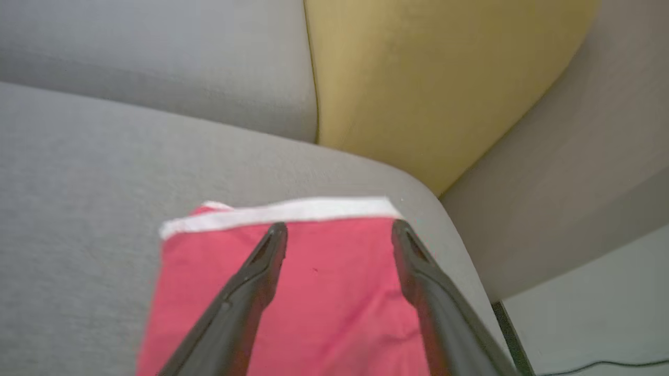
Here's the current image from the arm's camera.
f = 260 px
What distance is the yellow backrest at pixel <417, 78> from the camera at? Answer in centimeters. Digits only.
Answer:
35.8
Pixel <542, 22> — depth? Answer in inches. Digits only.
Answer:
12.5
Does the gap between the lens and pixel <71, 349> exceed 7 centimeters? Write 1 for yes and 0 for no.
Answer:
1
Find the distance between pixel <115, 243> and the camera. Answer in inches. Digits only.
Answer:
7.1
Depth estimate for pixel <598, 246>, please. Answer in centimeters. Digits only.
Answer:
45.0
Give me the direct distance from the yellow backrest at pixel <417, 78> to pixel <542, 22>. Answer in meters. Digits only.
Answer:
0.169
